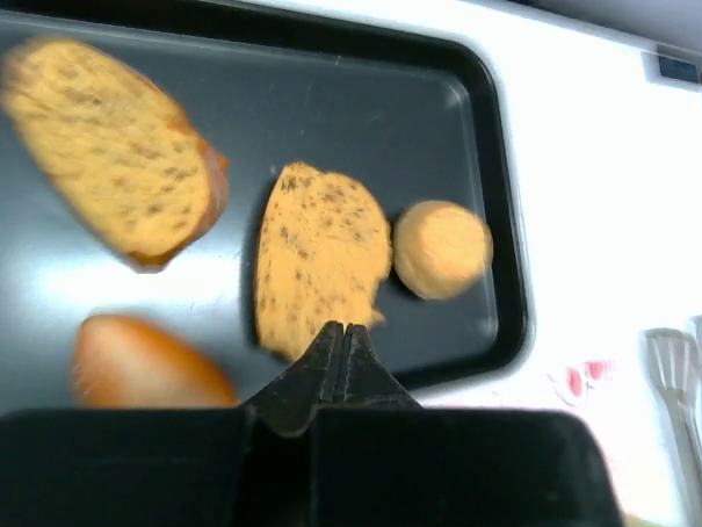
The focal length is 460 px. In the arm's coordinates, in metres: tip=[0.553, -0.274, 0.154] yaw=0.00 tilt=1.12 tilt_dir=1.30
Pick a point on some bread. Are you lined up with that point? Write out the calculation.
Bread: pixel (120, 150)
Going straight down, the gripper lands at: (261, 342)
Error right in the picture ≈ -0.073 m
Error up in the picture ≈ 0.087 m
Picture right, in the arm's axes = (cos(yaw), sin(yaw)) = (cos(0.00), sin(0.00)) = (1.000, 0.000)
Picture up, in the arm's axes = (-sin(yaw), cos(yaw)) = (0.000, 1.000)
Move = error right * picture right + error up * picture up = -0.073 * (1.000, 0.000) + 0.087 * (0.000, 1.000) = (-0.073, 0.087) m
Goal = tip + move = (0.553, -0.274) + (-0.073, 0.087) = (0.480, -0.187) m
Distance to move = sqrt((-0.073)^2 + 0.087^2) = 0.114 m
Lined up (within 0.02 m)? 0.114 >= 0.02, so no
